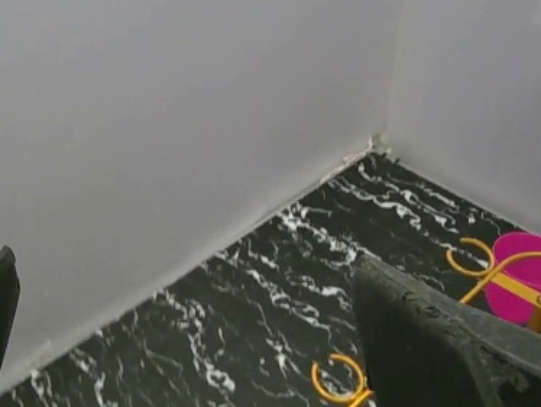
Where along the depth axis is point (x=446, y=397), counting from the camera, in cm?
10.0 cm
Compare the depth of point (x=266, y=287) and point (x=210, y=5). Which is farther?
Point (x=266, y=287)
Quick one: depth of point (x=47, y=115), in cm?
62.0 cm
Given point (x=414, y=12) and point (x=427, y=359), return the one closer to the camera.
Point (x=427, y=359)
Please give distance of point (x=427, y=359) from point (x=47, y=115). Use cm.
60.0 cm
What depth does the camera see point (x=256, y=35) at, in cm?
79.9 cm
